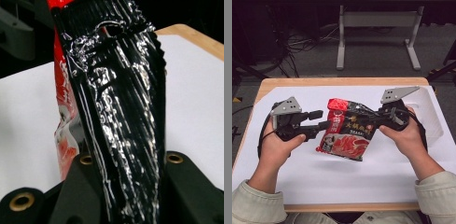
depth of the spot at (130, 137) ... 66 millimetres.
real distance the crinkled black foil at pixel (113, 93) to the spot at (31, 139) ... 305 millimetres.
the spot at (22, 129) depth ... 354 millimetres.
